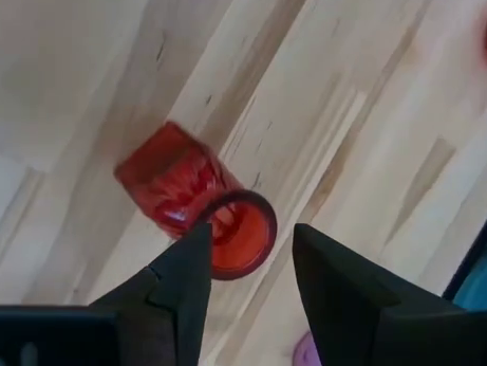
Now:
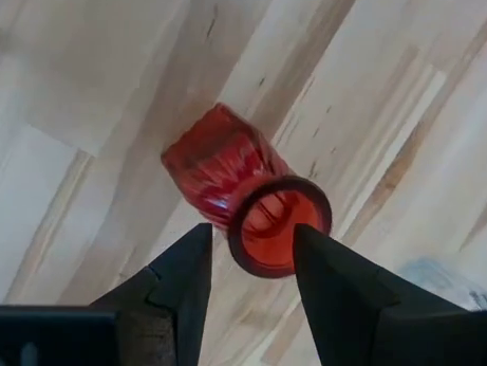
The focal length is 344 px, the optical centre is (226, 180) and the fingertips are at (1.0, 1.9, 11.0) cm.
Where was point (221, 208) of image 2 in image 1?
[178, 220]
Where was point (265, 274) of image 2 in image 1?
[223, 277]
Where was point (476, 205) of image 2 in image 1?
[395, 206]
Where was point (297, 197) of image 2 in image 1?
[246, 207]
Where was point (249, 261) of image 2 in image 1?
[209, 266]
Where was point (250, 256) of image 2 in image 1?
[209, 262]
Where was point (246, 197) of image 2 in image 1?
[202, 209]
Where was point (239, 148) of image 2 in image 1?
[192, 164]
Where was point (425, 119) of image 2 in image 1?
[351, 132]
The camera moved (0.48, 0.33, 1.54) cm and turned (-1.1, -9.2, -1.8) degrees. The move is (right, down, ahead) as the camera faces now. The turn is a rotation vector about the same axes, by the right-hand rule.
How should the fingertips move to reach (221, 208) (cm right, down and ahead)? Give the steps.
Same point in image 1: (178, 220)
Lens distortion: small
Corrected for the turn = (178, 220) rotated by (1.1, 9.2, 1.8) degrees = (232, 212)
Shift in x = 232 - 221 = 11 px
Pixels from centre = 232 - 226 = 6 px
Depth = (focal length · move right - pixels from centre · move ahead) / shift = (344 · 0.48 - 6 · 1.54) / 11 = (165.12 - 9.24) / 11 = 155.88 / 11 = 14.2 cm
Right of the camera = (x - centre x) · depth / focal length = (221 - 226) · 14.2 / 344 = -0.2 cm
Down from the camera = (y - centre y) · depth / focal length = (208 - 180) · 14.2 / 344 = 1.2 cm
From the fingertips = (right, down, depth) - fingertips = (-0.2, 1.2, 14.2) - (1.0, 1.9, 11.0) = (-1.2, -0.7, 3.2) cm
If I closed now, would that point be between the fingertips? no
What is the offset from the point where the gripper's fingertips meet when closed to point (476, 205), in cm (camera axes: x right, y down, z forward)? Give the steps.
Same point in image 1: (395, 206)
Lens distortion: small
Corrected for the turn = (395, 206) rotated by (1.1, 9.2, 1.8) degrees = (469, 208)
Shift in x = 469 - 476 = -7 px, too small to triangulate
Estimated depth ≈ 27.2 cm
Right of the camera ≈ 20.1 cm
Down from the camera ≈ 2.1 cm
From the fingertips = (right, down, depth) - fingertips = (20.1, 2.1, 27.2) - (1.0, 1.9, 11.0) = (19.1, 0.2, 16.2) cm
If I closed now, would that point be between the fingertips? no
